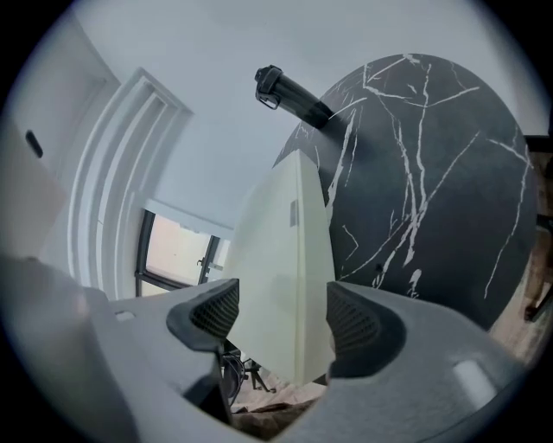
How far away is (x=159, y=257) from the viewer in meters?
1.289

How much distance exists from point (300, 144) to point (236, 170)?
37.74 inches

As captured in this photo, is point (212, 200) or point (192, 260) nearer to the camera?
point (212, 200)

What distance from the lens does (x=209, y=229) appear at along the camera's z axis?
120.6 cm

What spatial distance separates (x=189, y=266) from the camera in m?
1.445

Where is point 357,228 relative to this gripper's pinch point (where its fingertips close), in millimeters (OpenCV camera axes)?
(97, -42, 31)

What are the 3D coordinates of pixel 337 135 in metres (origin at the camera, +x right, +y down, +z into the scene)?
(0.121, -0.174, 0.232)

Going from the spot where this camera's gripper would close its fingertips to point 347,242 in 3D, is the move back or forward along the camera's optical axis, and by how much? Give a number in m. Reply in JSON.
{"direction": "forward", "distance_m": 0.037}

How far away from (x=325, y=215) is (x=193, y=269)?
1.861 meters

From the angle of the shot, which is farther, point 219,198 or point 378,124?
point 219,198

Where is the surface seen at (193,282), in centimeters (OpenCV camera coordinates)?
(-115.0, 85.4, 148.9)

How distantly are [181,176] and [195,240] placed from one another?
78.2cm

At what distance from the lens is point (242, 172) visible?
1.234 meters

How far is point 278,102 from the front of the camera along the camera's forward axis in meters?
0.266

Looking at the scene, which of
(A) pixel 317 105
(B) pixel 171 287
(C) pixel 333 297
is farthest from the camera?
(B) pixel 171 287

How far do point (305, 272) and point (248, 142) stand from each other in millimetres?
1391

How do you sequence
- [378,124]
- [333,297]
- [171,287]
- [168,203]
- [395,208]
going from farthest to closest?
[171,287] > [168,203] > [378,124] > [395,208] > [333,297]

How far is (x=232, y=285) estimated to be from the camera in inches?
3.02

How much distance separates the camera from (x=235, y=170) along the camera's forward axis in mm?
1210

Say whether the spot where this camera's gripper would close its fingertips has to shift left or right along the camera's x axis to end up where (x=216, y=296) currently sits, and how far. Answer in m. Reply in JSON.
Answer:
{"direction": "left", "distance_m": 0.026}

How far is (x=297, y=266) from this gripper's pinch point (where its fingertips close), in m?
0.026

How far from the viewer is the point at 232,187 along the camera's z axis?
1.225 metres

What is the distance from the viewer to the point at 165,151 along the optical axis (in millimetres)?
970

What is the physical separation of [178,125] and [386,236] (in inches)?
67.92

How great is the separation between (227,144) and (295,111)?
1.125 metres

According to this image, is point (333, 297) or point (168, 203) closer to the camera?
point (333, 297)

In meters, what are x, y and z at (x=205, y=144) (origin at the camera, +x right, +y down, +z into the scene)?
(-0.728, -0.734, 1.089)
